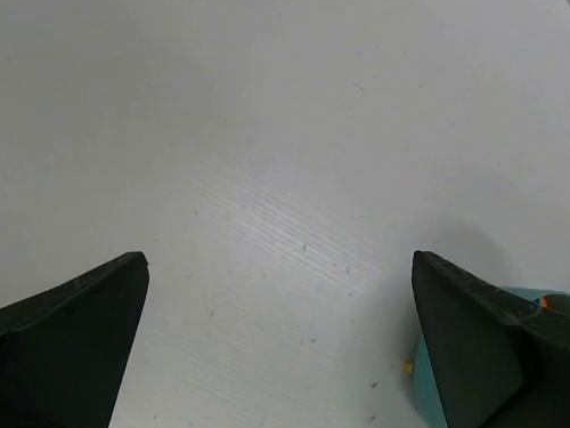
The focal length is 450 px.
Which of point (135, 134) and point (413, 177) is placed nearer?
point (135, 134)

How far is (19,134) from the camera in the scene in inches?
11.12

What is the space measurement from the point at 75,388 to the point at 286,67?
1.000 feet

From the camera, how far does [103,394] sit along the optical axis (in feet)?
0.39

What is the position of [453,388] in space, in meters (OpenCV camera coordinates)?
(0.043, 0.045, 0.113)

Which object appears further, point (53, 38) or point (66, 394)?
point (53, 38)

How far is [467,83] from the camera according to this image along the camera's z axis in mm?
438

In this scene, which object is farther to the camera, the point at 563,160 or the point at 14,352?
the point at 563,160

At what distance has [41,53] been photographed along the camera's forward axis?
0.953 feet

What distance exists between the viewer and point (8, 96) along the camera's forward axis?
0.28 metres

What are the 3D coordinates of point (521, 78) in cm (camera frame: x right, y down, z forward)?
(25.4, -14.6, 47.1)

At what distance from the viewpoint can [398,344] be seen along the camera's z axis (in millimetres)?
383

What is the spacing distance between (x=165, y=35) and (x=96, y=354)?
0.27 m

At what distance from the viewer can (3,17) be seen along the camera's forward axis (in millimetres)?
283

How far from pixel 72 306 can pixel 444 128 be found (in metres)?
0.39

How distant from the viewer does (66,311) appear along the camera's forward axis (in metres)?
0.10

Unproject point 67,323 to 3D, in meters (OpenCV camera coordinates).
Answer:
(-0.049, 0.025, 0.101)

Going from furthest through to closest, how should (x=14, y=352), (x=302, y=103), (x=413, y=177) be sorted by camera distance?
(x=413, y=177) → (x=302, y=103) → (x=14, y=352)

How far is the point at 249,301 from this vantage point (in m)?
0.33

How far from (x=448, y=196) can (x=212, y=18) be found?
0.852 ft

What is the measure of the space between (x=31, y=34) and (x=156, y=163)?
113 mm

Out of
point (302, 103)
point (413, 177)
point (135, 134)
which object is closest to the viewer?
point (135, 134)
